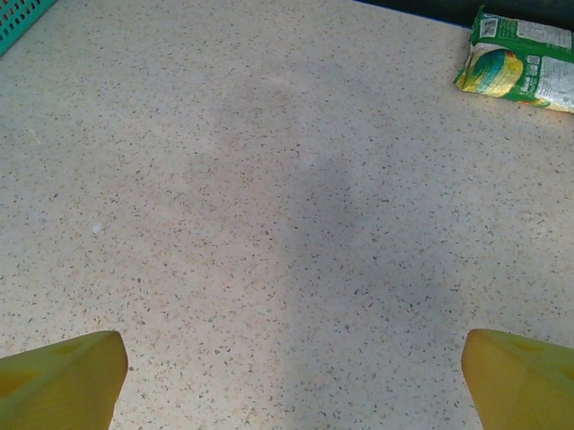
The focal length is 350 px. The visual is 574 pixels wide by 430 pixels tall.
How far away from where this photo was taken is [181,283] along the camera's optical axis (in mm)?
314

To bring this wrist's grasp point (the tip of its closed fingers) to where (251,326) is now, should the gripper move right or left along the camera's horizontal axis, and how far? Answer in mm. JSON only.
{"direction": "left", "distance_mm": 33}

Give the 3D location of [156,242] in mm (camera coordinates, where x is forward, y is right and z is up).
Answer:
(332, -125, -22)

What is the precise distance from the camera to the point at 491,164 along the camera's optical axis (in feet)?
1.178

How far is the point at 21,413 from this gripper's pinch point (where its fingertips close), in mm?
58

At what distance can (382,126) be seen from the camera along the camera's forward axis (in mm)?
383

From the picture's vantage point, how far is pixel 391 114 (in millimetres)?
390

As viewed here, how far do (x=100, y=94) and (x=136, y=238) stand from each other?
0.659 ft

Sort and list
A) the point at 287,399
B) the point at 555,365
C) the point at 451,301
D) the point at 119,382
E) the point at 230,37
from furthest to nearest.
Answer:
the point at 230,37 > the point at 451,301 > the point at 287,399 > the point at 119,382 > the point at 555,365

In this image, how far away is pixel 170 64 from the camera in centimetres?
43.2

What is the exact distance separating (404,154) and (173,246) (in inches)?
9.88

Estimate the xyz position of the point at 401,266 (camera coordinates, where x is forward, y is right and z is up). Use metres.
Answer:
(0.316, 0.102, -0.043)

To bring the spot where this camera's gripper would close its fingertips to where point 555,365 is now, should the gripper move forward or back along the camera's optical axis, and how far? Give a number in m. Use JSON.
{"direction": "back", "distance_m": 0.024}

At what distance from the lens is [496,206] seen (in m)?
0.339

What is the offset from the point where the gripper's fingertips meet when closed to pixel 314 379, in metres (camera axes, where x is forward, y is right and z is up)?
(0.186, 0.019, -0.094)

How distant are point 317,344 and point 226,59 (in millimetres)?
348

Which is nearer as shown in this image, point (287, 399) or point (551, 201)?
point (287, 399)

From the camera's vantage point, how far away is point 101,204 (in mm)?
351

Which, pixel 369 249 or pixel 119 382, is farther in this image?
pixel 369 249

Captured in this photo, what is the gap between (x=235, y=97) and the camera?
406mm

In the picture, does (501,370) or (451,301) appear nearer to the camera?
(501,370)

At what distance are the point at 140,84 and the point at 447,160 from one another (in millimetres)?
361

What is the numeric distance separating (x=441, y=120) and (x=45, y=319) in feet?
1.433

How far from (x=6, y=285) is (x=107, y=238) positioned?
9.5cm

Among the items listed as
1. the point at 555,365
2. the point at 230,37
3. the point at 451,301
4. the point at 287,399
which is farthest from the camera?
the point at 230,37

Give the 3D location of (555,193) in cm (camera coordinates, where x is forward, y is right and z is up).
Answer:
(34.3, 26.4, 2.5)

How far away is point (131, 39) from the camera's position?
452 millimetres
